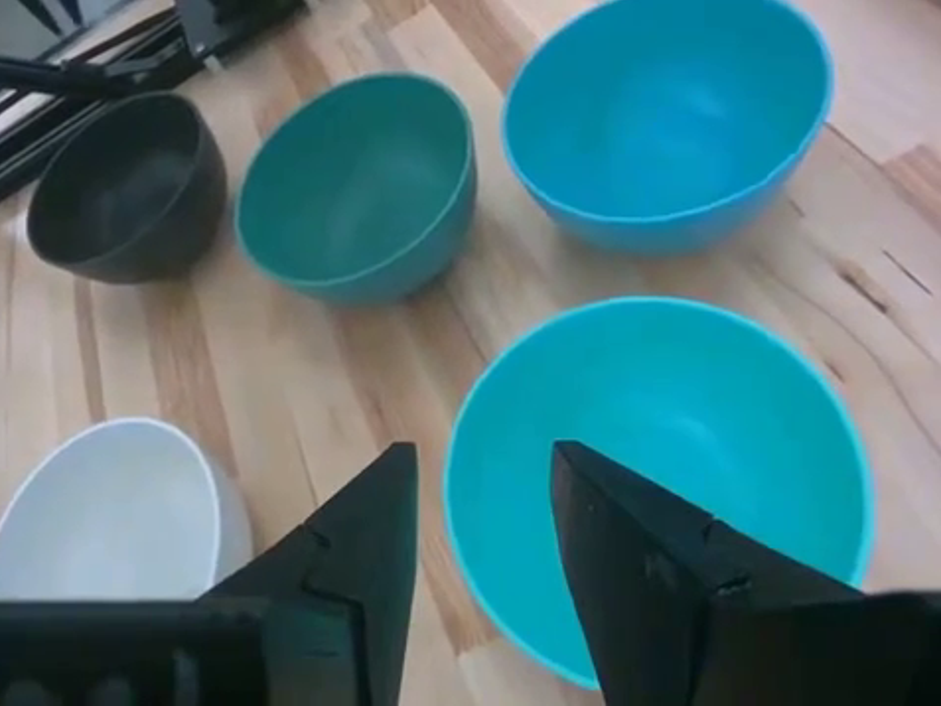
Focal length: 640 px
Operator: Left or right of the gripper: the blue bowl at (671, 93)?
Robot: right
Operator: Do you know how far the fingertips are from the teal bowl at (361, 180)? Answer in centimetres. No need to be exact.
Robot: 35
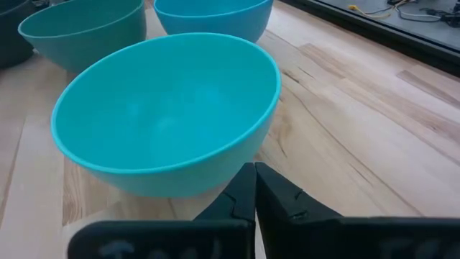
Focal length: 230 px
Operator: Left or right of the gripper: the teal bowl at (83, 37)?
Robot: left
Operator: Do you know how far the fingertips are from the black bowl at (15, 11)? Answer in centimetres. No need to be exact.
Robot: 41
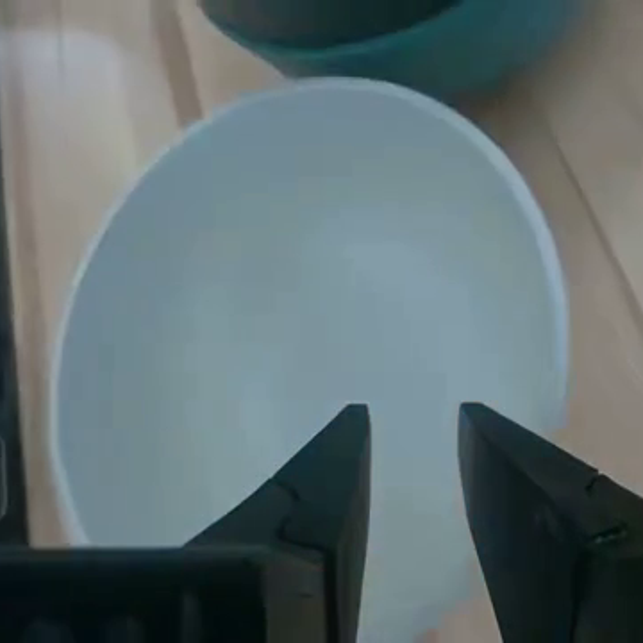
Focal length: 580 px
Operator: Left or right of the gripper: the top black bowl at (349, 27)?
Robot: left
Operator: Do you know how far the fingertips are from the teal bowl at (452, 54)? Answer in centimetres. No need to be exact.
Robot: 11
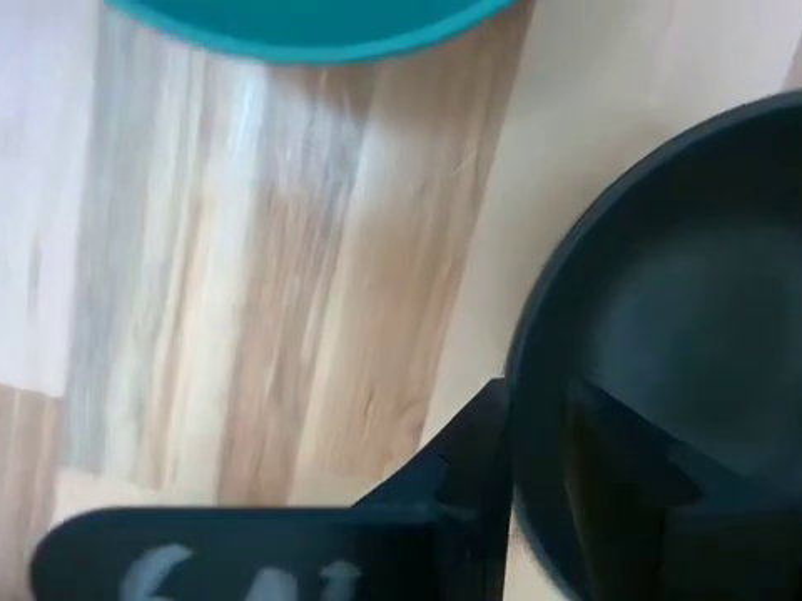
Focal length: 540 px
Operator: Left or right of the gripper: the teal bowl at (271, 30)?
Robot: left
